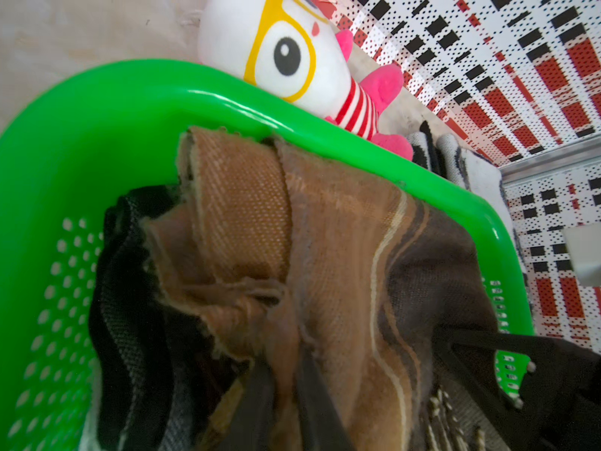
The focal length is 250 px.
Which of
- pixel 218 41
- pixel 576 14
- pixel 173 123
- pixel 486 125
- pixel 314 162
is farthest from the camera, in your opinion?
pixel 486 125

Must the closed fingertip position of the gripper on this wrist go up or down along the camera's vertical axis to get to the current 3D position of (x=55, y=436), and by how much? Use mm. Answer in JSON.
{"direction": "down", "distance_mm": 29}

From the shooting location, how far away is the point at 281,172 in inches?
4.29

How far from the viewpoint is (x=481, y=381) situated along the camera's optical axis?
0.191 metres

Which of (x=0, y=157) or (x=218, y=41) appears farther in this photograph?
(x=218, y=41)

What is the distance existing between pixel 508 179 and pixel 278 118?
714mm

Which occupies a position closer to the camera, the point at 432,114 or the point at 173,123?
the point at 173,123

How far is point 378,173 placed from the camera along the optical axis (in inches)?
6.84

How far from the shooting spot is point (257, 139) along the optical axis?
0.425 feet

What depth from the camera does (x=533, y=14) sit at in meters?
0.358

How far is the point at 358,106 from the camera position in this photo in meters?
0.225

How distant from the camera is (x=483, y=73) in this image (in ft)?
1.436

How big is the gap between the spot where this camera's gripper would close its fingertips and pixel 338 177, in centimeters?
8.8

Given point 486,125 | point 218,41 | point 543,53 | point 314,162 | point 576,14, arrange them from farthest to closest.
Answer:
1. point 486,125
2. point 543,53
3. point 576,14
4. point 218,41
5. point 314,162

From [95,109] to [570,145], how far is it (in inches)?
30.55

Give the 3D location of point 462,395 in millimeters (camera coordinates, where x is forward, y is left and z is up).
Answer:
(195, -117, -115)

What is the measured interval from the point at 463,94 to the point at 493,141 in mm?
151

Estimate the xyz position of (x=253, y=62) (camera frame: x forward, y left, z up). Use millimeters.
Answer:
(164, 32, 101)

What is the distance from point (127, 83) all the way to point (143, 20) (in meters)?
0.159

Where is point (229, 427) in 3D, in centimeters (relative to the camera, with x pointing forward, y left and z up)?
(6.0, 1.7, -4.5)

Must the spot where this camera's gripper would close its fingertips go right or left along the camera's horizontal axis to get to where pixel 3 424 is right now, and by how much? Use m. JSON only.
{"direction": "left", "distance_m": 0.086}

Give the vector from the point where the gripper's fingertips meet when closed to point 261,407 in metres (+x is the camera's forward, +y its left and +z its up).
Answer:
(-0.031, 0.003, 0.006)

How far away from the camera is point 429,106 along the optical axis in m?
0.494

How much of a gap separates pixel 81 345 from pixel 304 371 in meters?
0.102

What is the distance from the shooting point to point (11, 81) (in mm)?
136

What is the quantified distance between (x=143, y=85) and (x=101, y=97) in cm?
1.5

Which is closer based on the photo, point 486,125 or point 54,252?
point 54,252
